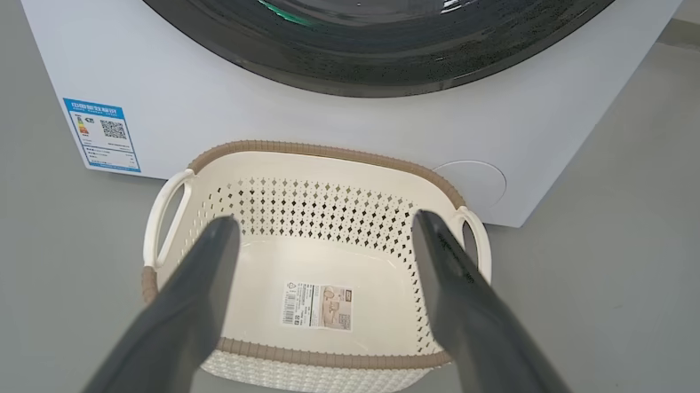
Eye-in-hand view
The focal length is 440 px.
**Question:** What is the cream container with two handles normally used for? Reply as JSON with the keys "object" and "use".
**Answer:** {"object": "laundry basket", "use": "holding and carrying clothes"}

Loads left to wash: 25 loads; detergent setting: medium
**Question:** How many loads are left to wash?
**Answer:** 25 loads

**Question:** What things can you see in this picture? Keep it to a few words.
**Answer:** Washing machine, laundry basket, stickers, grey floor, gripper fingers

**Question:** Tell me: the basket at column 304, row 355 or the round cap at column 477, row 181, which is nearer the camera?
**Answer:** the basket

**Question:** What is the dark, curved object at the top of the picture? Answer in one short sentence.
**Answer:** It is the round door of a front-loading washing machine.

